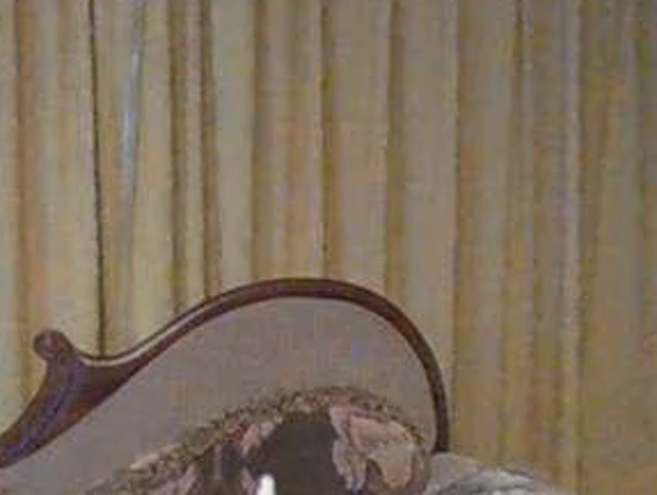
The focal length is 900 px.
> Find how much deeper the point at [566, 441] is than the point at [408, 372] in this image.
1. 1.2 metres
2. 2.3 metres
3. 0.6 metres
3
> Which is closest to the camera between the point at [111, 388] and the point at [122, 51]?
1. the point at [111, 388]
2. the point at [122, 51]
1
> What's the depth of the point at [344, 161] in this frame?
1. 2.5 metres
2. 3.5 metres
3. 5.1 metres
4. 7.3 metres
1
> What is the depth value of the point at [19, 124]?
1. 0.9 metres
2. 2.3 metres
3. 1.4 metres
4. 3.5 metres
2
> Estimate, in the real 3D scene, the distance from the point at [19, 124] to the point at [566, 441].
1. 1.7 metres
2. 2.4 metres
1
